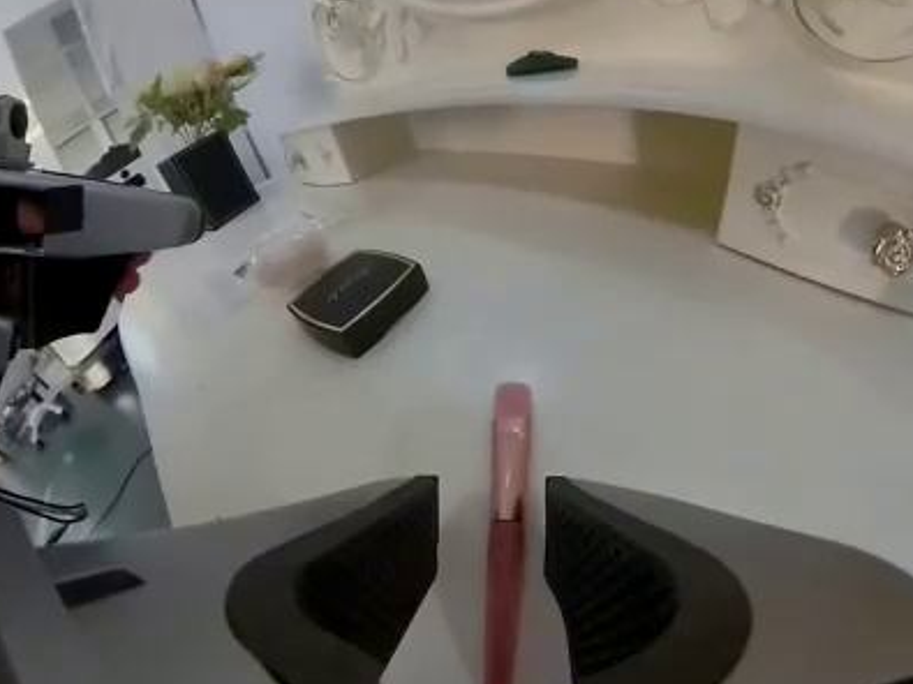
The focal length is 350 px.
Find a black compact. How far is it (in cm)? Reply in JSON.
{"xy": [350, 308], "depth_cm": 17.5}
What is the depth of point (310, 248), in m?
0.227
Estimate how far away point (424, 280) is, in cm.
20.1
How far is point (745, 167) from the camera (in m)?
0.151
